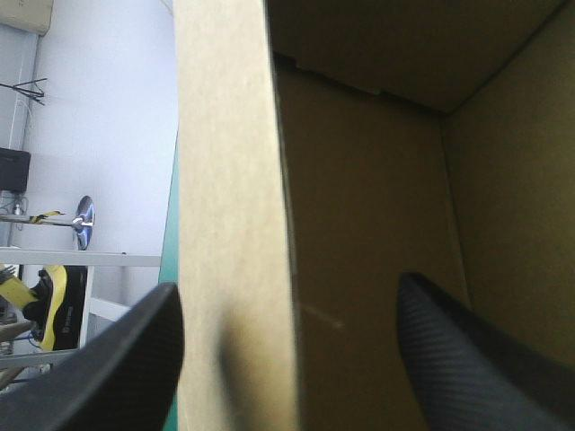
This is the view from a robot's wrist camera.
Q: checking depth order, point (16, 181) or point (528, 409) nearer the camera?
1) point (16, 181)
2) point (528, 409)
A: 2
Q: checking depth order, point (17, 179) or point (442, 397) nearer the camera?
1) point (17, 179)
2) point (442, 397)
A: 2
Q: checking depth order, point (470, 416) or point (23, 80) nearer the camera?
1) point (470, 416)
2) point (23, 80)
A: 1
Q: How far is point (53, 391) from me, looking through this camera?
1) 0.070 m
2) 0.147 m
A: 1
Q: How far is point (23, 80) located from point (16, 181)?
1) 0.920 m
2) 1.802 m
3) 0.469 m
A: 1
